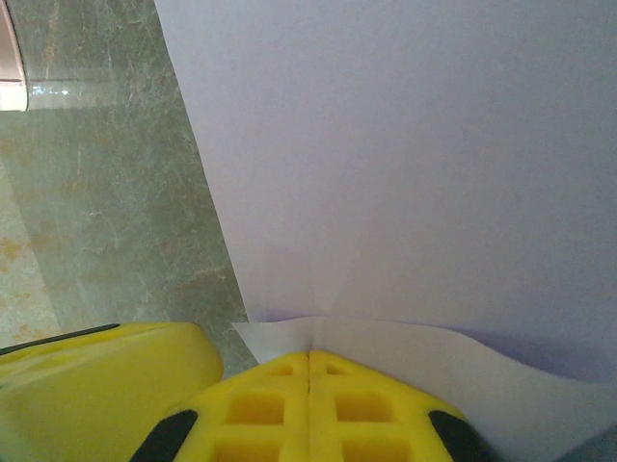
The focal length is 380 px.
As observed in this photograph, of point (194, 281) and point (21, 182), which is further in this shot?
point (21, 182)

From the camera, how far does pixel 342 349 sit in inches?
3.31

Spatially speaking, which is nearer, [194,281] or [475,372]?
[475,372]

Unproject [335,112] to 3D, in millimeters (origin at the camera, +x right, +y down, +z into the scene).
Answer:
(4, -21, 68)

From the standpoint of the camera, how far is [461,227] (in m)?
0.057

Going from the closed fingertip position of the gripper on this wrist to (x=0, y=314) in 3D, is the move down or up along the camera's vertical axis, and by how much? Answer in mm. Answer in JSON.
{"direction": "down", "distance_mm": 83}

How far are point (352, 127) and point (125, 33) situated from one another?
99mm

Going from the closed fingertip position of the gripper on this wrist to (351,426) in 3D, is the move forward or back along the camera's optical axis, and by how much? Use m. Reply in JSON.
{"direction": "back", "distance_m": 0.034}

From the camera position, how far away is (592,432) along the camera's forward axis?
0.051 m

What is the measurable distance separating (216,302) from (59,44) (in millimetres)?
150

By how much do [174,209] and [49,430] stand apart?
0.079m

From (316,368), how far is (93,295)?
0.846 ft

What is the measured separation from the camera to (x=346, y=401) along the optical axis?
2.78 inches

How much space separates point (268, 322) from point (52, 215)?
29.8cm

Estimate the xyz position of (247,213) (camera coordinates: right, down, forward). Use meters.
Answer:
(-0.017, -0.004, 0.097)

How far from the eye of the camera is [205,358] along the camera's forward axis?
0.269ft

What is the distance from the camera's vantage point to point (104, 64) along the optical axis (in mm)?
142

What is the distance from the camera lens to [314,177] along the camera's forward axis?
0.076 metres

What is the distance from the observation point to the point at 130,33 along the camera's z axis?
0.391 ft

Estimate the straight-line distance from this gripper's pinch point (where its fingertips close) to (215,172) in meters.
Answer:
0.058

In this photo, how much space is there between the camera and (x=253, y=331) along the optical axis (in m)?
0.106

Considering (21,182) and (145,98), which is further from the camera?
(21,182)

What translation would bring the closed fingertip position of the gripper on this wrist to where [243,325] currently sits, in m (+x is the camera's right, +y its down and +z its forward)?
(-0.020, -0.007, 0.016)

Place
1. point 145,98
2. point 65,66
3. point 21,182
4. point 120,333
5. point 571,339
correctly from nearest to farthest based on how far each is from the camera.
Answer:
point 571,339 → point 120,333 → point 145,98 → point 65,66 → point 21,182

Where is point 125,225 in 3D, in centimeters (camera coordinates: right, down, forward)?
(-8.7, -0.1, 17.5)

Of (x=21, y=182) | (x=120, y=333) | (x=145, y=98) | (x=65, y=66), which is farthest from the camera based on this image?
(x=21, y=182)
